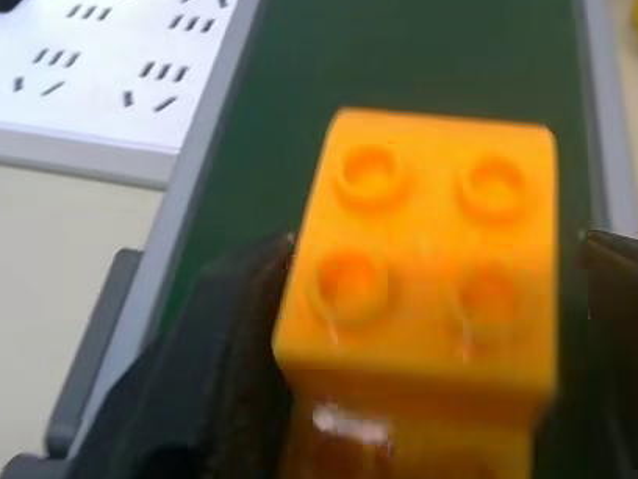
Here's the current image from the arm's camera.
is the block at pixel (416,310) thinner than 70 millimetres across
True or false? true
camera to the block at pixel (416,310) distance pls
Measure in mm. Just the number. 78
